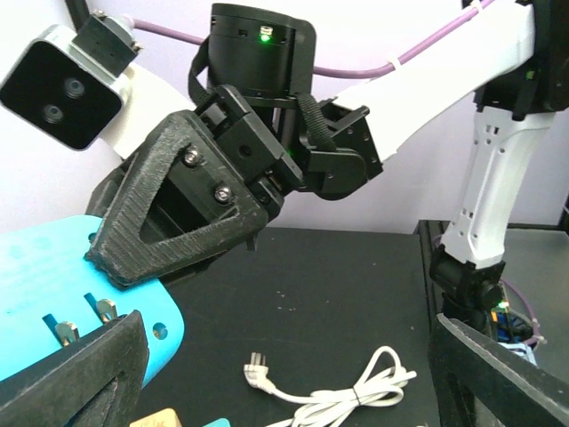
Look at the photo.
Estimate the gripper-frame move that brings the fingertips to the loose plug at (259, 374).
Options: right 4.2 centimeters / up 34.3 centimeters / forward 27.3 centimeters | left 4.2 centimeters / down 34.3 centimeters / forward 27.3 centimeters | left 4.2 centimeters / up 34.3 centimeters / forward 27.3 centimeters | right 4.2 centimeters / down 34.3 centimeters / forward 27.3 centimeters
left 4.2 centimeters / down 34.3 centimeters / forward 27.3 centimeters

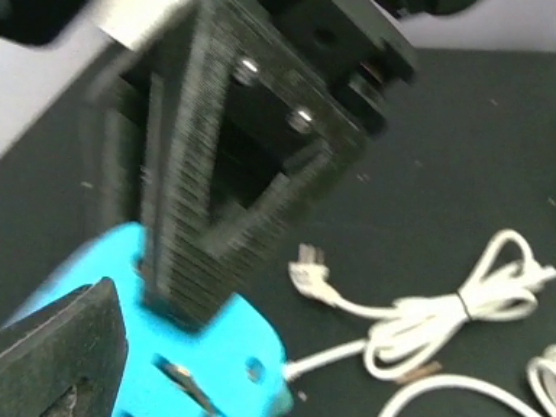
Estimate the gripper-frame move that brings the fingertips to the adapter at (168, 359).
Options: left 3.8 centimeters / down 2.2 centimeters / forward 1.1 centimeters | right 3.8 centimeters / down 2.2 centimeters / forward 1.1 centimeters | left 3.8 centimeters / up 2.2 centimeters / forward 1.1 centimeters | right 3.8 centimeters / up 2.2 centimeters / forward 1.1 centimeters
left 3.8 centimeters / down 2.2 centimeters / forward 1.1 centimeters

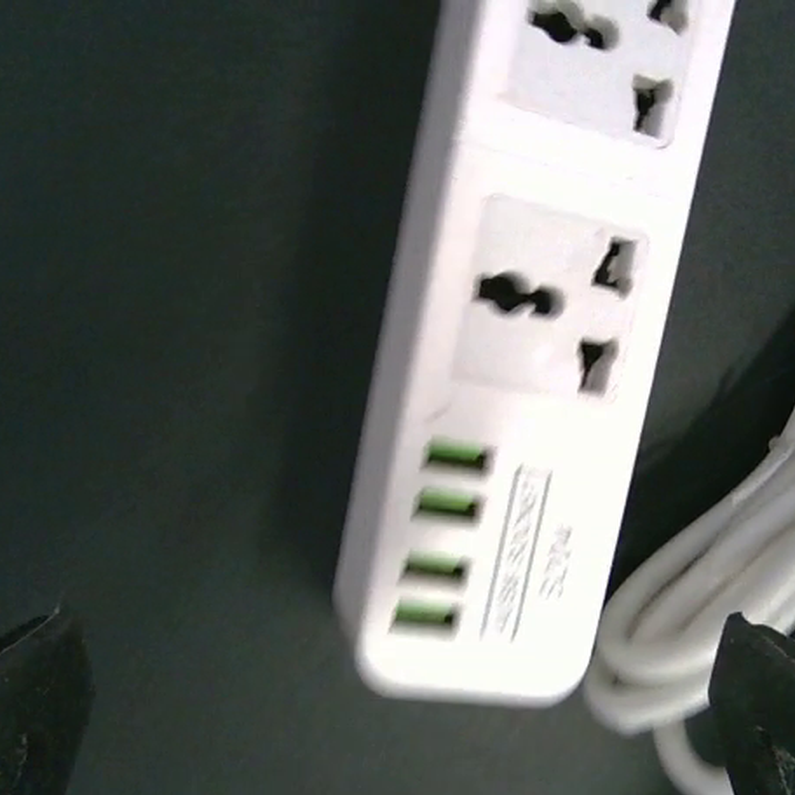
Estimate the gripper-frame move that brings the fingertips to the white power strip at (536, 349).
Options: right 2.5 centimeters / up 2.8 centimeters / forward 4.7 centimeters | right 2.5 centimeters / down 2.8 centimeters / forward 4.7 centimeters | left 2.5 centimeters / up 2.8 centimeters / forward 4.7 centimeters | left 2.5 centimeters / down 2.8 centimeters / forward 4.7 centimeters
right 2.5 centimeters / up 2.8 centimeters / forward 4.7 centimeters

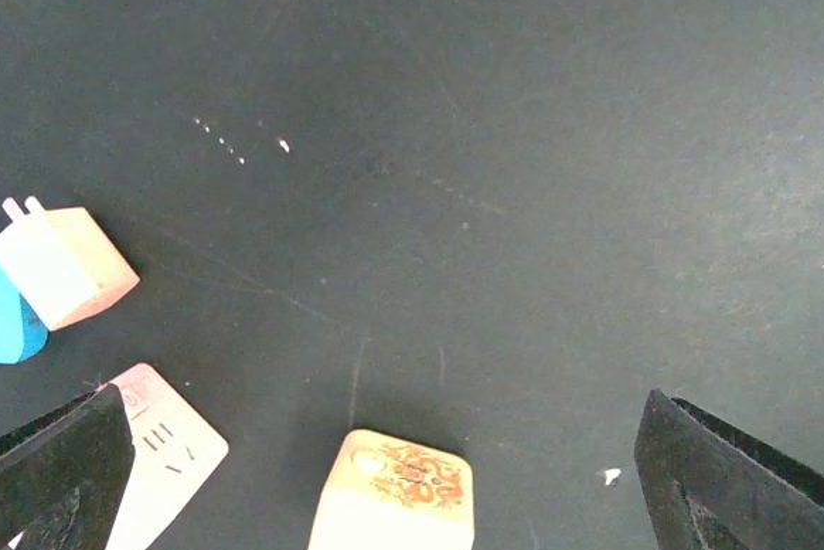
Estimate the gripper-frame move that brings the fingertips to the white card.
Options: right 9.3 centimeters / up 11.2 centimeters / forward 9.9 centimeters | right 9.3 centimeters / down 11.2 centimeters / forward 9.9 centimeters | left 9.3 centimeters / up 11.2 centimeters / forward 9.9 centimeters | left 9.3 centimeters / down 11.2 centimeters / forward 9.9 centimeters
left 9.3 centimeters / down 11.2 centimeters / forward 9.9 centimeters

